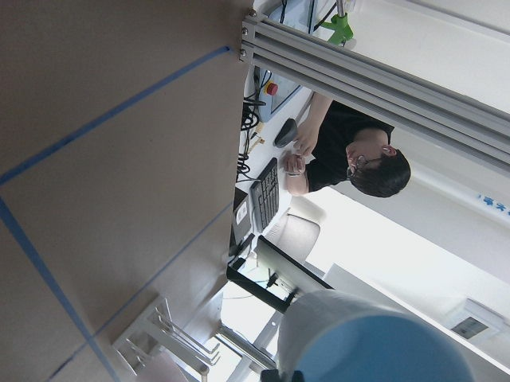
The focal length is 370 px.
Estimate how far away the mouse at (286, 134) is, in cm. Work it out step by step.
Real span ≈ 10.0 cm
Endpoints: (278, 147), (295, 121)
Span in pixels = √((295 − 278)² + (147 − 121)²) = 31 px
Depth = focal length × real span ÷ span in pixels = 370 × 10.0 ÷ 31 = 119.4 cm
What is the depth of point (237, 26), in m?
0.515
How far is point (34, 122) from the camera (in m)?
0.327
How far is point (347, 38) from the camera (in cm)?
96.8
